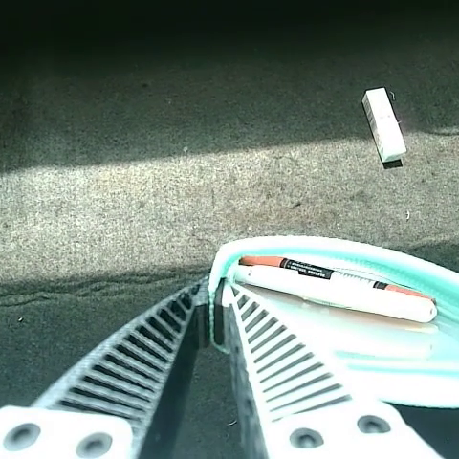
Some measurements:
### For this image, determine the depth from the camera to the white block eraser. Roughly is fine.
32 cm

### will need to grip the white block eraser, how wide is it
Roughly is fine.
2 cm

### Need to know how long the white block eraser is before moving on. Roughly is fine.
6 cm

